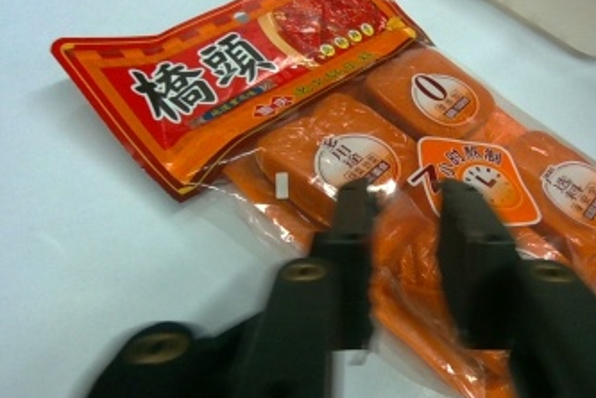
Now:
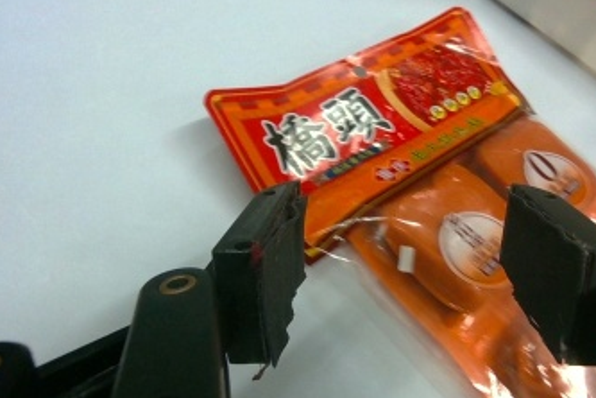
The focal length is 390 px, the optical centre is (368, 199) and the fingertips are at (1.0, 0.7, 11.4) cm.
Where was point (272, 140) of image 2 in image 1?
[142, 88]
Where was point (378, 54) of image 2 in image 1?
out of view
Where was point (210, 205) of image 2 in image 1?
[79, 158]
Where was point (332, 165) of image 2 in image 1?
[210, 108]
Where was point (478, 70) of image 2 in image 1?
[372, 8]
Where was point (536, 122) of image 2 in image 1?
[429, 50]
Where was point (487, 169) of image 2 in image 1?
[374, 96]
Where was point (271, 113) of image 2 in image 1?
[141, 63]
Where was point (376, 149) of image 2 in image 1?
[259, 89]
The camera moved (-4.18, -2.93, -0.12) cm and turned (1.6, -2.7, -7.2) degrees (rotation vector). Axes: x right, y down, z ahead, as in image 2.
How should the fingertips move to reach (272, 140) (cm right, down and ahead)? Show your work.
In image 1: (142, 88)
Lens distortion: small
Without the rotation = (142, 88) rotated by (-1.6, 2.7, 7.2) degrees = (182, 77)
Shift in x = 182 - 272 = -90 px
Pixels from centre = 182 - 368 = -186 px
Depth = (focal length × move right - pixels from centre × move ahead) / shift = (390 × (-4.18) - (-186) × (-0.12)) / (-90) = (-1630.2 - 22.32) / (-90) = -1652.52 / (-90) = 18.4 cm
Right of the camera = (x - centre x) × depth / focal length = (272 - 368) × 18.4 / 390 = -4.5 cm
Down from the camera = (y - centre y) × depth / focal length = (140 - 199) × 18.4 / 390 = -2.8 cm
From the fingertips = (right, down, depth) - fingertips = (-4.5, -2.8, 18.4) - (1.0, 0.7, 11.4) = (-5.5, -3.5, 7.0) cm
Would the fingertips close on that exact spot? no
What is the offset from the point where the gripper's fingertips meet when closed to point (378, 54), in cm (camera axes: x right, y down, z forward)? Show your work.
In image 1: out of view, so can't triangulate
Depth by eye ≈ 22.7 cm
Right of the camera = (x - centre x) × depth / focal length = (378 - 368) × 22.7 / 390 = 0.6 cm
Down from the camera = (y - centre y) × depth / focal length = (54 - 199) × 22.7 / 390 = -8.4 cm
From the fingertips = (right, down, depth) - fingertips = (0.6, -8.4, 22.7) - (1.0, 0.7, 11.4) = (-0.4, -9.1, 11.3) cm
Would the fingertips close on that exact spot? no
